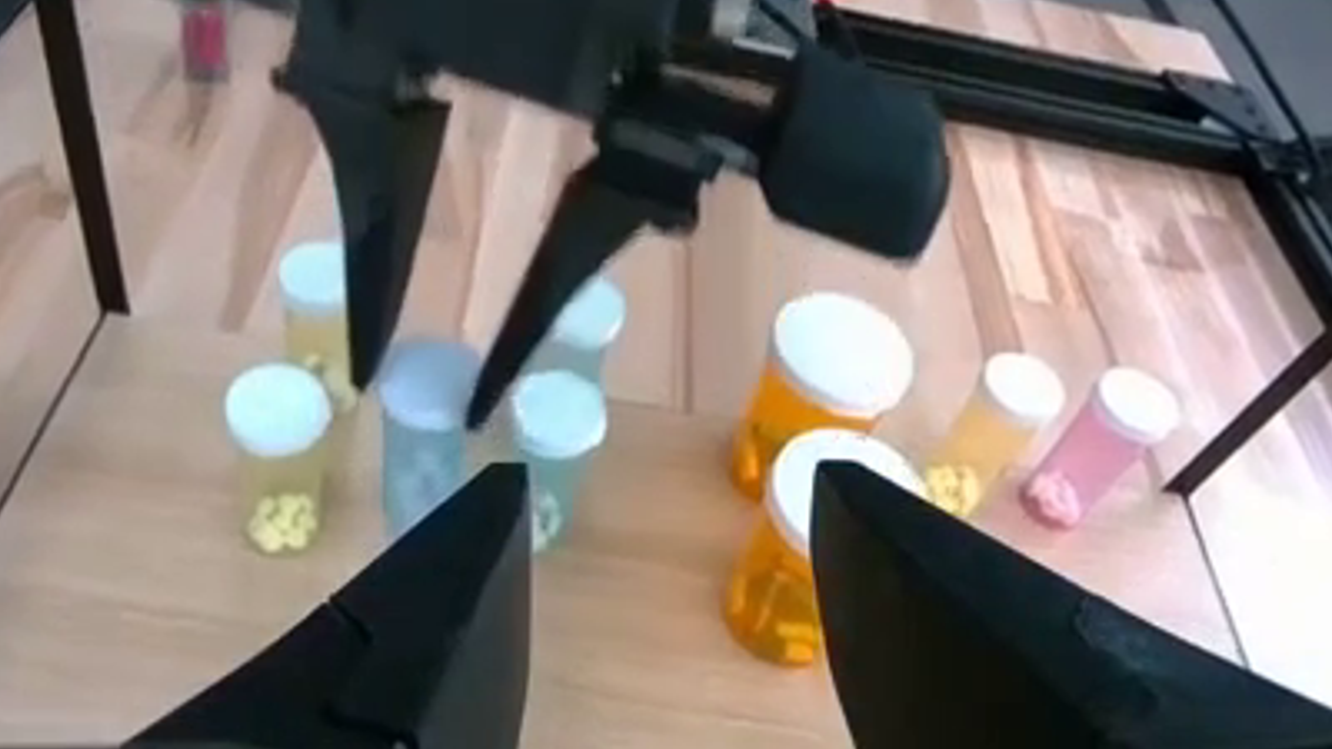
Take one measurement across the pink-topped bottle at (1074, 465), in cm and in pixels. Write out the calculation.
Actual size ≈ 6.5 cm
Endpoints: (1028, 512), (1158, 383)
Size in the image = √((1158 - 1028)² + (512 - 383)²) = 183 px
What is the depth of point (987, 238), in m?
0.571
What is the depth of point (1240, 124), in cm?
65.2
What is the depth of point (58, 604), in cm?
30.3
